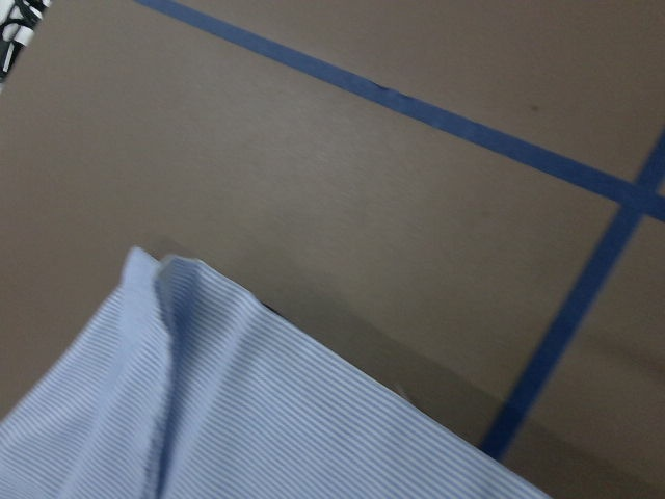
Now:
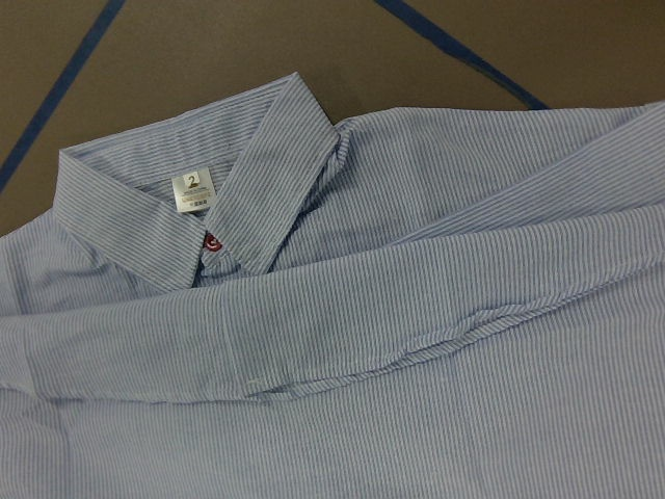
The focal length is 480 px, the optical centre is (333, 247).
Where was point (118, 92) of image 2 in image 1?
out of view
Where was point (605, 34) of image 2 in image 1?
out of view
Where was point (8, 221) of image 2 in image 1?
out of view
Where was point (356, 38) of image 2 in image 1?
out of view
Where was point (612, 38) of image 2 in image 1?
out of view
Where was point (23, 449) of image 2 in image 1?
out of view
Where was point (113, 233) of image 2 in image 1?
out of view
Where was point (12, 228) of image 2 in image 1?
out of view
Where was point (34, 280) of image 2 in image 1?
out of view
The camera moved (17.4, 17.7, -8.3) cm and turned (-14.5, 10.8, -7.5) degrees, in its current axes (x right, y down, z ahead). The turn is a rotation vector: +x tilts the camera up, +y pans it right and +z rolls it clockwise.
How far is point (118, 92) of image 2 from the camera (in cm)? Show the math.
Match in image 1: out of view, so can't triangulate
Depth ~ 30.7 cm
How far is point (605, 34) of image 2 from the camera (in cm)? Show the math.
Match in image 1: out of view, so can't triangulate
Depth ~ 27.1 cm
